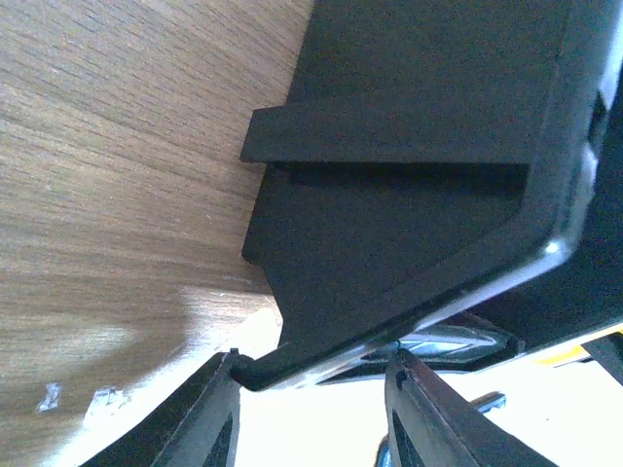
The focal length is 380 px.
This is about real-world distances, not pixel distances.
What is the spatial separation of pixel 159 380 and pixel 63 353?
0.024m

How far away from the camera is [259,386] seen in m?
0.077

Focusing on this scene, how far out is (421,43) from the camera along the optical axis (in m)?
0.071

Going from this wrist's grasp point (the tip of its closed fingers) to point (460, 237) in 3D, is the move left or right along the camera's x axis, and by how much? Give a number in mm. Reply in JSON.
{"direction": "right", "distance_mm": 22}

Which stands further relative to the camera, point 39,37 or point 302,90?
point 302,90

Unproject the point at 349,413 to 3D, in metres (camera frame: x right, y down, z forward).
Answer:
(0.016, 0.072, 0.156)

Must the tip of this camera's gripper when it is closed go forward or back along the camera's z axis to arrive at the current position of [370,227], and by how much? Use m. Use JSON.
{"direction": "back", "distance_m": 0.023}

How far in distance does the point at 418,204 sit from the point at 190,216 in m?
0.058

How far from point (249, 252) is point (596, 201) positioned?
12.9 centimetres

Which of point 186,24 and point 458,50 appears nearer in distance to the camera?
point 458,50

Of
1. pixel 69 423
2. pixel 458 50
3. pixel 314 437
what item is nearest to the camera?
pixel 458 50

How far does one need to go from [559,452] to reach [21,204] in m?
0.616

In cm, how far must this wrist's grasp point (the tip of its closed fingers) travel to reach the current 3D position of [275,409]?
4.1

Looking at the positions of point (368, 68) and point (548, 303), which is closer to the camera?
point (368, 68)

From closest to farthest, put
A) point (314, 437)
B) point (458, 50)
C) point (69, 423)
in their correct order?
point (458, 50) < point (69, 423) < point (314, 437)

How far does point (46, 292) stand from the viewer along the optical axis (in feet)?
0.254

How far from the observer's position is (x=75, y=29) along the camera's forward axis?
7.4 centimetres

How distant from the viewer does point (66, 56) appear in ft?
0.242

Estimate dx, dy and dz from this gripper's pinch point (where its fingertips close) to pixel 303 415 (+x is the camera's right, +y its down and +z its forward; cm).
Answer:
(-0.3, 3.0, 4.1)

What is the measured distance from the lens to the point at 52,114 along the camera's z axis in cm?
7.4

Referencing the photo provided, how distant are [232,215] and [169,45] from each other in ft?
0.143

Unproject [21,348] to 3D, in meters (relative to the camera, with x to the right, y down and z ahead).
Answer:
(-0.058, 0.022, 0.076)

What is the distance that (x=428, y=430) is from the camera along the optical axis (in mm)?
66

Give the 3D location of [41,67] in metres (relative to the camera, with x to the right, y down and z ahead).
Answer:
(-0.051, -0.032, 0.072)

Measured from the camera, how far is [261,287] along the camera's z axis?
0.115 m

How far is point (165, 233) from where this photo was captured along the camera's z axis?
93 millimetres

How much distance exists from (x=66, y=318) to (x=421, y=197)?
76 mm
